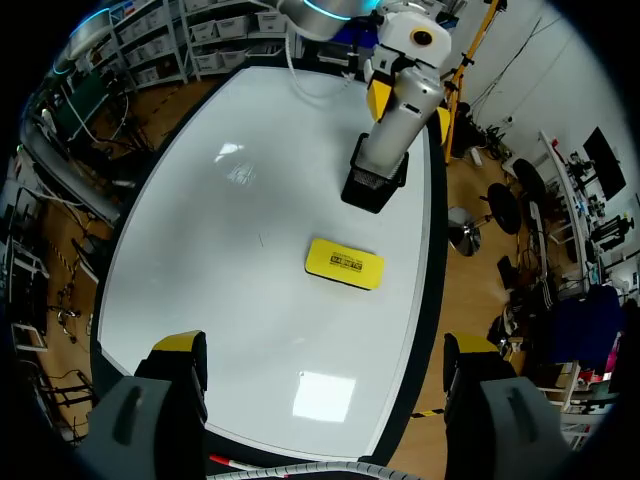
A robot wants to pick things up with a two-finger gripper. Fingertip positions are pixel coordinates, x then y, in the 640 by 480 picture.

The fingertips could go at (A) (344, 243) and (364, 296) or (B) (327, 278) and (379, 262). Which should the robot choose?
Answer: A

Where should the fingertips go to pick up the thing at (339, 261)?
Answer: [[337, 290], [349, 245]]

